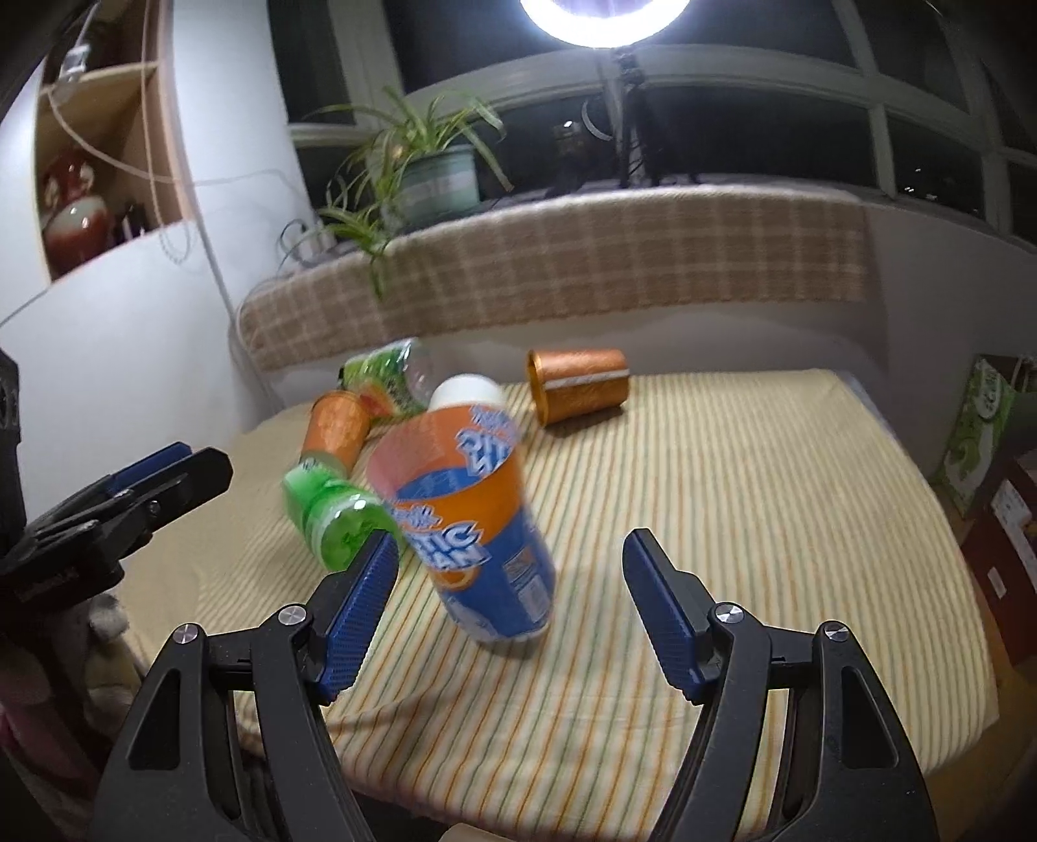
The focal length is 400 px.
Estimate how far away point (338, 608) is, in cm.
7.7
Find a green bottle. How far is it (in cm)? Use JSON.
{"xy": [332, 513], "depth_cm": 23.0}
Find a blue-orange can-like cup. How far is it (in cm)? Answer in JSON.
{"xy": [455, 536], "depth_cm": 14.9}
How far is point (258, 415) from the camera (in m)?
0.62
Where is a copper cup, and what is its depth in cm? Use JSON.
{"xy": [570, 384], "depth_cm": 33.5}
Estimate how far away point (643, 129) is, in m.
0.38
